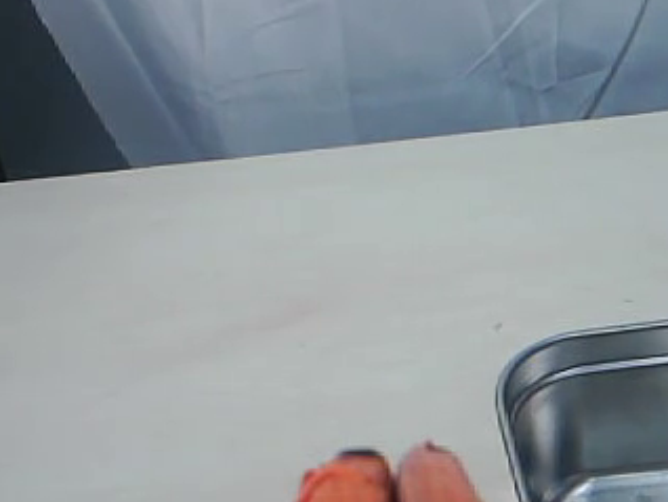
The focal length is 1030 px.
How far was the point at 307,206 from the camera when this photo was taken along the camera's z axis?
0.609m

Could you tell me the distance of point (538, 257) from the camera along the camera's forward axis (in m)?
0.529

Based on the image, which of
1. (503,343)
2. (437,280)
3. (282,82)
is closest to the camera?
(503,343)

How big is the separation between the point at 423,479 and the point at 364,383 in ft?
1.161

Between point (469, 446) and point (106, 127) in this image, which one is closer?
point (469, 446)

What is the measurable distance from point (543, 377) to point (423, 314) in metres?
0.136

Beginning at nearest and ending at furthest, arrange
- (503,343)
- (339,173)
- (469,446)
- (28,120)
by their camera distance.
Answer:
(469,446) < (503,343) < (339,173) < (28,120)

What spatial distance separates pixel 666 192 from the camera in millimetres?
572

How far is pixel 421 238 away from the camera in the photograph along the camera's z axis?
0.561 meters

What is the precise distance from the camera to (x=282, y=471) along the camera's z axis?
414mm

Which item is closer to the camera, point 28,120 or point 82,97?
point 82,97

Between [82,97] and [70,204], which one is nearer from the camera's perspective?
[70,204]

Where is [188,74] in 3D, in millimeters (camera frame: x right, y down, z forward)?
(-102, -124, 732)

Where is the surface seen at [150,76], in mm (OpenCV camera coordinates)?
(-131, -124, 746)

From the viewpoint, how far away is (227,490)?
409 mm

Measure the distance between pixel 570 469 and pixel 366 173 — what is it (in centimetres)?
29.4

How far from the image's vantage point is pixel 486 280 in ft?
1.694

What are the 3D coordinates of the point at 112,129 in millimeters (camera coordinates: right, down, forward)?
(-165, -91, 781)

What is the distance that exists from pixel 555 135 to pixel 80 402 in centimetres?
34.4

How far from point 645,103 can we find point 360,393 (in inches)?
15.48

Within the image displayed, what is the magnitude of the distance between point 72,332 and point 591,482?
0.878 feet

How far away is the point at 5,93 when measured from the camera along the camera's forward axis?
97.8 centimetres

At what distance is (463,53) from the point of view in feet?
2.346
